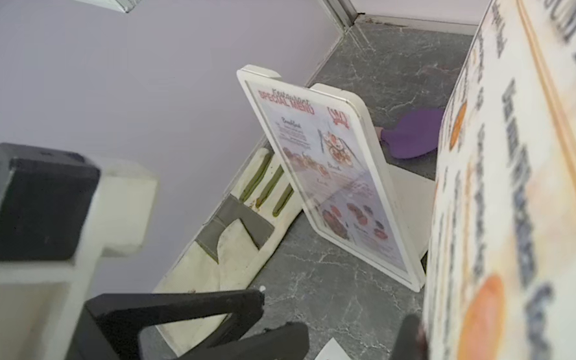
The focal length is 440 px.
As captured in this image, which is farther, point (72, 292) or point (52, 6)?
point (52, 6)

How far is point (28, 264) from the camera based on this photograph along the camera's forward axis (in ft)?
0.557

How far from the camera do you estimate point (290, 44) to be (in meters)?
0.749

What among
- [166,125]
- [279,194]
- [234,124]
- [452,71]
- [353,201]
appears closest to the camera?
[353,201]

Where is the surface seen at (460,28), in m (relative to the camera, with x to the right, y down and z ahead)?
(0.249, -0.207, 0.585)

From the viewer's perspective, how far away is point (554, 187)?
5.7 cm

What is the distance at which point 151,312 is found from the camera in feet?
0.820

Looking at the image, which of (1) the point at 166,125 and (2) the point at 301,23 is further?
(2) the point at 301,23

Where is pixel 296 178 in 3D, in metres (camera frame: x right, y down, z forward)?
(0.014, -0.004, 0.495)

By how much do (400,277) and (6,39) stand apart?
0.483 metres

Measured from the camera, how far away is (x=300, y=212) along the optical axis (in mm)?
599

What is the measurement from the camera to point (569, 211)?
5.3cm

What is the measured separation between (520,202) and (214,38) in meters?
0.660

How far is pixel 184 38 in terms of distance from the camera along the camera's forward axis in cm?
65.6

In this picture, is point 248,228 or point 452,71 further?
point 248,228

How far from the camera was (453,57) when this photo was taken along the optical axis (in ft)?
1.869

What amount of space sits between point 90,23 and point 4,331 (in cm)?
49.2

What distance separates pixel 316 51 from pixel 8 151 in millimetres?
658

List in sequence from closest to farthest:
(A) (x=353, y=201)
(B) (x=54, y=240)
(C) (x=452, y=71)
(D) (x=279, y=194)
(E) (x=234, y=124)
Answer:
(B) (x=54, y=240) → (A) (x=353, y=201) → (C) (x=452, y=71) → (D) (x=279, y=194) → (E) (x=234, y=124)

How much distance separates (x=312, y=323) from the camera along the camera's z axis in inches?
19.92

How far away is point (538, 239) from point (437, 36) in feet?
2.038

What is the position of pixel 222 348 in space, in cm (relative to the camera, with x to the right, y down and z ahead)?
(-2.2, 6.2, 21.0)

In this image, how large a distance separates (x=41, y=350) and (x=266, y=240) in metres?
0.426
